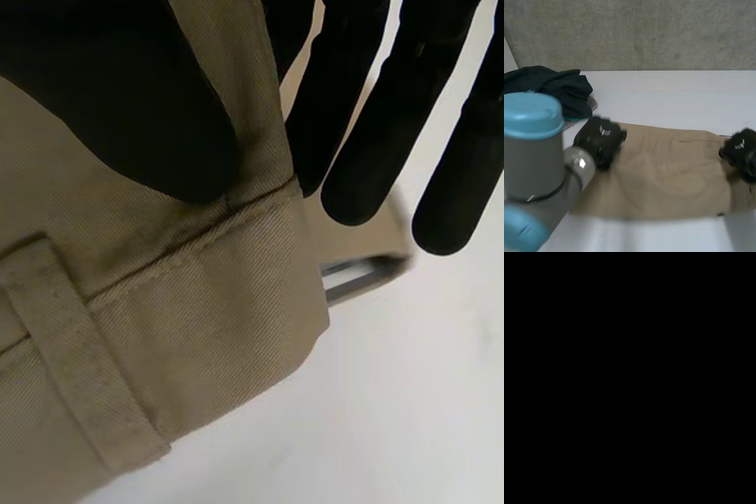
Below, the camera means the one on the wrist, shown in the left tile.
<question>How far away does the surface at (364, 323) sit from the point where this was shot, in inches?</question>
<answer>11 in or so.</answer>
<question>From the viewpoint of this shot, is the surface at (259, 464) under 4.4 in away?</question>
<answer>No</answer>
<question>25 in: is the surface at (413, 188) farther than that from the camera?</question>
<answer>No</answer>
